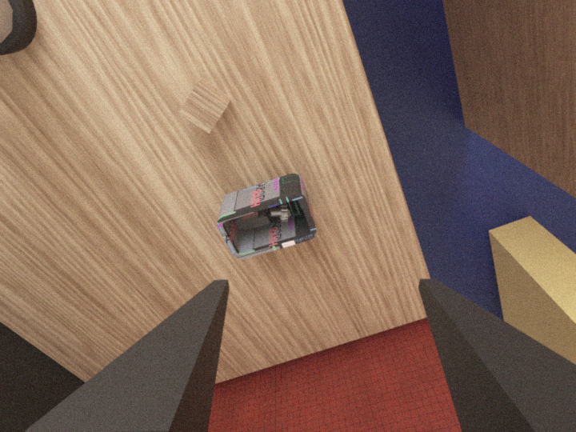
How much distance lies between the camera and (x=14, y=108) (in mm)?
384

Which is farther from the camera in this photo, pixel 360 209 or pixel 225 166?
pixel 360 209

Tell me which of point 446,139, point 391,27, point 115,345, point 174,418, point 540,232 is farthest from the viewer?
point 540,232

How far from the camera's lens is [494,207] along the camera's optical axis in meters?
1.230

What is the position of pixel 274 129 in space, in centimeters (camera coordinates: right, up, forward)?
(-1.7, 10.5, 40.7)

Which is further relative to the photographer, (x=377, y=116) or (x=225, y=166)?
(x=225, y=166)

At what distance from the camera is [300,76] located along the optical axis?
376mm

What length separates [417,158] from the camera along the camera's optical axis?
111.6 centimetres

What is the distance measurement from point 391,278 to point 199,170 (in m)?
0.341

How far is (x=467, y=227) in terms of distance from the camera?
1.275 m

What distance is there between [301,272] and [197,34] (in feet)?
1.151

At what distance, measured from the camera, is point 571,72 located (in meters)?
0.553

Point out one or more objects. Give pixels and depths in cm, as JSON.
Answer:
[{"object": "cube", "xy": [205, 105], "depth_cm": 35.3}, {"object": "bin", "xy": [266, 230], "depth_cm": 46.4}, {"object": "bolt", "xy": [275, 213], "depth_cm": 44.4}]

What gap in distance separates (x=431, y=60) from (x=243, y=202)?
0.829 meters

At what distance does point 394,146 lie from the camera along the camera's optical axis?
3.583ft

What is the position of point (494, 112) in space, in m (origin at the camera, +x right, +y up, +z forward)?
(0.521, 0.262, 0.852)

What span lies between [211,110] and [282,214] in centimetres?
15.6

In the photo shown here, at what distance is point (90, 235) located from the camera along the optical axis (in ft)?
1.578
